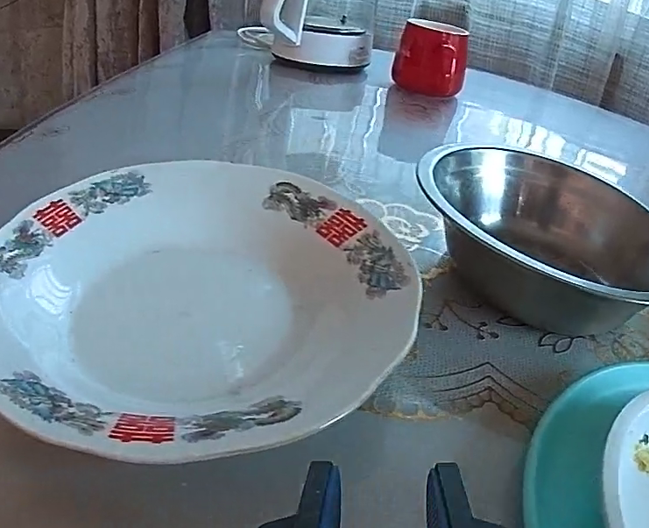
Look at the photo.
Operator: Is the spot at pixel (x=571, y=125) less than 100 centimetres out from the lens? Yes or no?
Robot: Yes
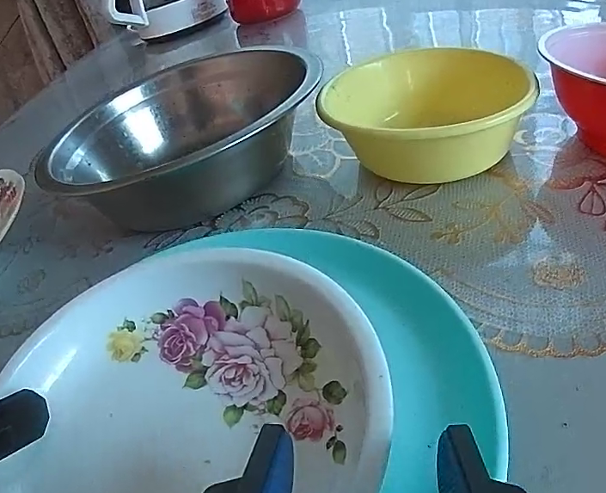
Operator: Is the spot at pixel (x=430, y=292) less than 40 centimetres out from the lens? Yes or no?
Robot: Yes
